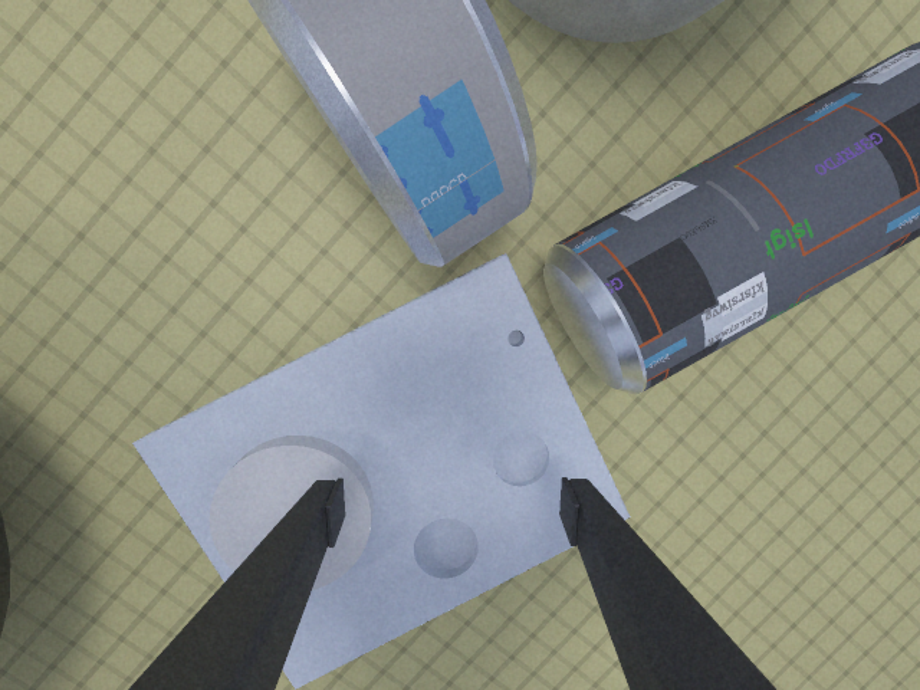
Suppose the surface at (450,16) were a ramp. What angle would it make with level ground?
10°
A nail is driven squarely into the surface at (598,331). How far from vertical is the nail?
89°
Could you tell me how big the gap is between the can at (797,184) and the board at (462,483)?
0.007 m
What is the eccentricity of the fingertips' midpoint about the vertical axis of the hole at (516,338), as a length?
0.048 m
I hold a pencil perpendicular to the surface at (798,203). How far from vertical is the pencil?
15°
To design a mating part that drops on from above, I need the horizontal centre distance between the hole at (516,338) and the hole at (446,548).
0.082 m
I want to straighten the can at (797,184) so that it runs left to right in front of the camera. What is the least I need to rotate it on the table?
29°
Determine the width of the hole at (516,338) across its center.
0.006 m
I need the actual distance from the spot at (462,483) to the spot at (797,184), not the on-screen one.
0.136 m
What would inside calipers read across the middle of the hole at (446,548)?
0.024 m
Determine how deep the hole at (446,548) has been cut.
0.005 m
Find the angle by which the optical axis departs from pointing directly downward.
10°
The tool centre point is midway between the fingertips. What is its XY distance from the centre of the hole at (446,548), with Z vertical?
0.037 m
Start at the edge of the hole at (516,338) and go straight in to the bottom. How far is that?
0.005 m
